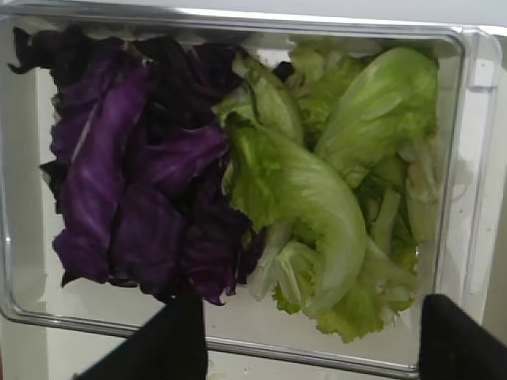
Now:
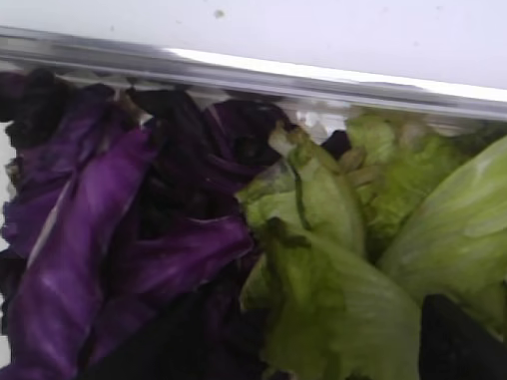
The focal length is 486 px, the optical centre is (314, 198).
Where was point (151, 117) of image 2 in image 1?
[151, 60]
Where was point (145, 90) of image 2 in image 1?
[145, 40]
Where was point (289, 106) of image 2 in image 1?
[250, 46]
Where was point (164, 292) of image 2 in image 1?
[167, 183]
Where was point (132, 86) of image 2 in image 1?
[136, 39]
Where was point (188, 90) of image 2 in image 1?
[176, 38]
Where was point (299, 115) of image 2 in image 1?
[257, 52]
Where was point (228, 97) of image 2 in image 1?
[204, 41]
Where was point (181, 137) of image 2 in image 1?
[172, 71]
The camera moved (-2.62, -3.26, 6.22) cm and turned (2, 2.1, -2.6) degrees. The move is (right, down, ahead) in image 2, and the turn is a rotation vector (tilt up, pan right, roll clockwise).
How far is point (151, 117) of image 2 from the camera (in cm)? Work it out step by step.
Same point in image 1: (151, 60)
Lens distortion: small
Without the rotation = (151, 60) rotated by (-2, -2.1, 2.6) degrees = (139, 69)
Parallax in y = 69 − 117 = -48 px
Pixels from centre = 69 − 198 = -129 px
Depth = (focal length × move down − pixels from centre × move ahead) ÷ parallax = (486 × (-3.26) − (-129) × 6.22) ÷ (-48) = (-1584.36 − (-802.38)) ÷ (-48) = -781.98 ÷ (-48) = 16.3 cm
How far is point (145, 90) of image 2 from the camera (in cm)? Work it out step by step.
Same point in image 1: (145, 40)
Lens distortion: small
Without the rotation = (145, 40) rotated by (-2, -2.1, 2.6) degrees = (134, 49)
Parallax in y = 49 − 90 = -41 px
Pixels from centre = 49 − 198 = -149 px
Depth = (focal length × move down − pixels from centre × move ahead) ÷ parallax = (486 × (-3.26) − (-149) × 6.22) ÷ (-41) = (-1584.36 − (-926.78)) ÷ (-41) = -657.58 ÷ (-41) = 16.0 cm
